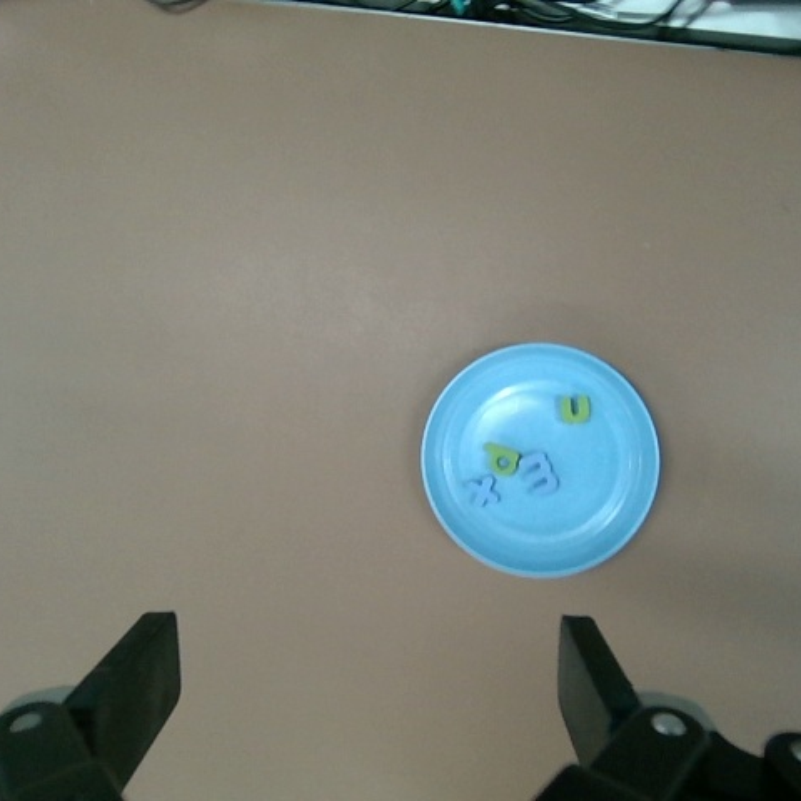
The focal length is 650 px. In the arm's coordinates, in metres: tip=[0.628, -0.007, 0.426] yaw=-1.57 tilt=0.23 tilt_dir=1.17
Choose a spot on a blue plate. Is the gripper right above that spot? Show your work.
Blue plate: pixel (539, 441)
Going straight down, the gripper lands at: (498, 476)
Gap right in the picture ≈ 0.036 m
Gap up in the picture ≈ 0.031 m
Picture right, in the arm's axes = (cos(yaw), sin(yaw)) = (cos(-1.57), sin(-1.57)) = (0.001, -1.000)
Picture up, in the arm's axes = (-sin(yaw), cos(yaw)) = (1.000, 0.001)
Move = gap right * picture right + gap up * picture up = 0.036 * (0.001, -1.000) + 0.031 * (1.000, 0.001) = (0.031, -0.036) m
Target = tip + move = (0.628, -0.007) + (0.031, -0.036) = (0.659, -0.043) m
Length of the move = sqrt(0.031^2 + (-0.036)^2) = 0.048 m
Lined up (within 0.02 m)? 0.048 >= 0.02, so no
